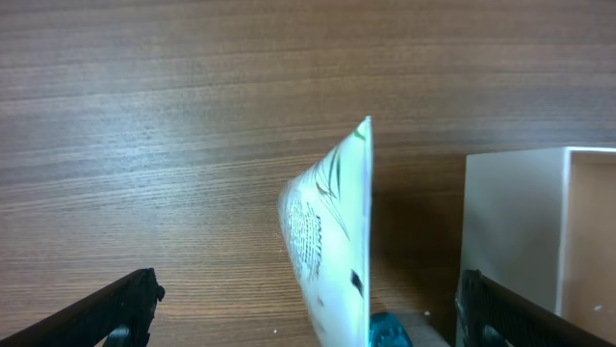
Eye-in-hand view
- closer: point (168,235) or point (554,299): Point (554,299).
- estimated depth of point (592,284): 29.5 cm.
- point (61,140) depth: 26.8 cm.
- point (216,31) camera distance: 27.4 cm.
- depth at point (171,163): 27.4 cm.
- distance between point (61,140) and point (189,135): 11.0 cm.
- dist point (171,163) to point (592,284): 40.8 cm.
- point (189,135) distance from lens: 27.4 cm.
